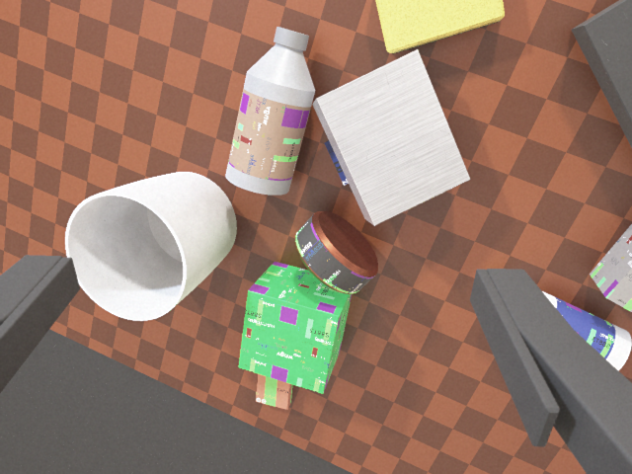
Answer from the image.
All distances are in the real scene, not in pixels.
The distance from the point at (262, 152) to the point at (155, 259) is 209 mm.
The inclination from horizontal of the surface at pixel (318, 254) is 20°.
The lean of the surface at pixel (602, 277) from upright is 0°.
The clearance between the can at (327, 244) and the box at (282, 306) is 14 mm.
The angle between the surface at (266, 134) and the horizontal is 13°.
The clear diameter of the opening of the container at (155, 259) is 121 mm.
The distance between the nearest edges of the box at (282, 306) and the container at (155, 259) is 47 mm.
